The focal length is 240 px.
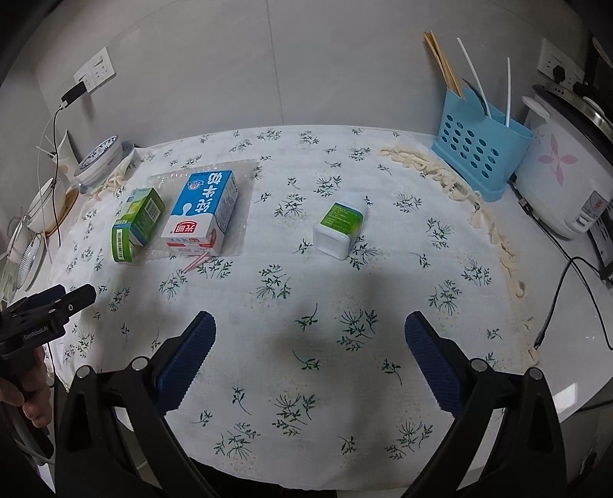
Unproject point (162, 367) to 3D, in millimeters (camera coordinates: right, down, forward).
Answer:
(-52, 41, 62)

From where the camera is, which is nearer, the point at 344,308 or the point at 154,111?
the point at 344,308

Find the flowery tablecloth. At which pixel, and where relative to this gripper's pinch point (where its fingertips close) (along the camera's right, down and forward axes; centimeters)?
[307,307], offset (-0.7, 2.1, 10.3)

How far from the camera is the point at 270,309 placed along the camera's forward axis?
232mm

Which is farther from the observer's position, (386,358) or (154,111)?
(154,111)

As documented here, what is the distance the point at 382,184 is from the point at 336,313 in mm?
198

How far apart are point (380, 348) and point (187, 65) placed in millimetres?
557

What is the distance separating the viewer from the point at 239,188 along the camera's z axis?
33.3 centimetres

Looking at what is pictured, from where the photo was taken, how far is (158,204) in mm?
295

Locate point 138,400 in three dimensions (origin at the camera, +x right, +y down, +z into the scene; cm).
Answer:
(-5.1, 4.4, 4.4)

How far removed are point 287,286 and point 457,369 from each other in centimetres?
19.7

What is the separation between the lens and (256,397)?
7.23 inches

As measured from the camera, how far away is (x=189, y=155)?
0.408 meters

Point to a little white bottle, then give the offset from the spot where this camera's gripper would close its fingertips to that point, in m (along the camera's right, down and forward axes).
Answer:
(339, 228), offset (0.025, -0.057, 0.102)

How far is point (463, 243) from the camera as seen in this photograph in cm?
25.9

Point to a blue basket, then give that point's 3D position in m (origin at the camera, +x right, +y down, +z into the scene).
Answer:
(479,142), at (0.251, -0.162, 0.263)

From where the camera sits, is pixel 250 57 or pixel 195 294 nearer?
pixel 195 294

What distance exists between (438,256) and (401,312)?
8.7cm

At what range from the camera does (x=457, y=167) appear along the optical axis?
32.6 cm

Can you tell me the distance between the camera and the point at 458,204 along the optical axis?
0.294m
